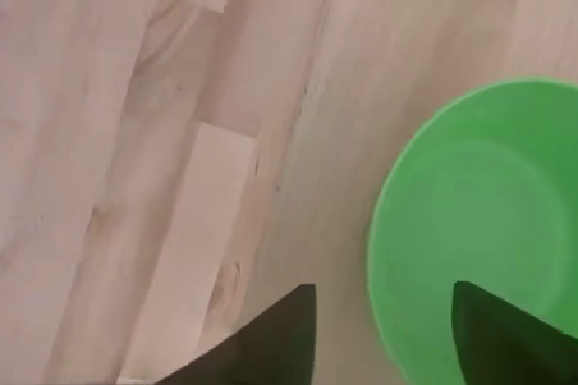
Q: Give me the side offset to the green bowl located at <524, 239>, measured from the fingertips. Give it in centimeters. No need to be exact. Format: JSON Count right as positive.
A: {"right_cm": 7}
Q: Project the fingertip-to-green bowl located at <524, 239> vector onto the approach axis: how long is it (centimeters)? No need to be exact. Format: JSON
A: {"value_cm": 8}
